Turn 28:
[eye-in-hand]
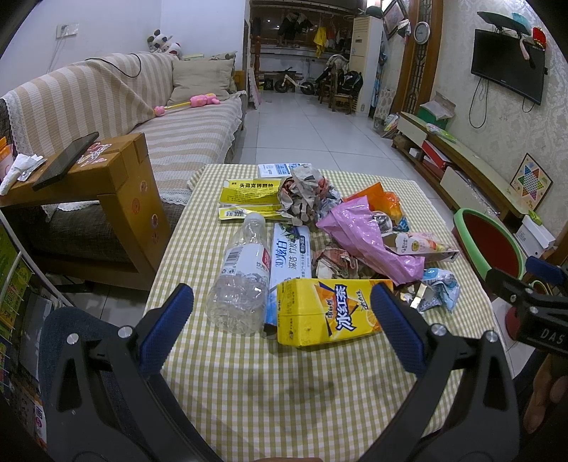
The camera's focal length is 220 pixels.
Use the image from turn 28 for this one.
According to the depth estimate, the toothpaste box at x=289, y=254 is 26.1 cm from the camera.
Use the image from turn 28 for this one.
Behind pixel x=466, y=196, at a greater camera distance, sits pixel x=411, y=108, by 92.4 cm.
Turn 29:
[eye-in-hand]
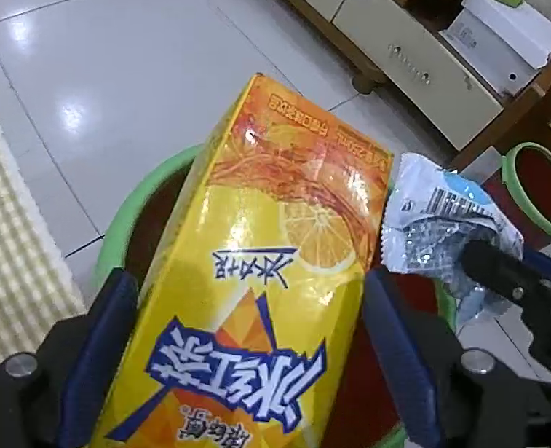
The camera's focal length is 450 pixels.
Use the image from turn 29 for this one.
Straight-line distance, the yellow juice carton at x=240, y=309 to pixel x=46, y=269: 19.0 cm.
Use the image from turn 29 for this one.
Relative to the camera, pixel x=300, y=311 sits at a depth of 11.2 cm.
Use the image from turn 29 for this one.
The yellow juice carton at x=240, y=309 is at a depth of 10.7 cm.
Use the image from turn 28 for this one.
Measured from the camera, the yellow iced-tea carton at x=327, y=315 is 16.4 cm away.
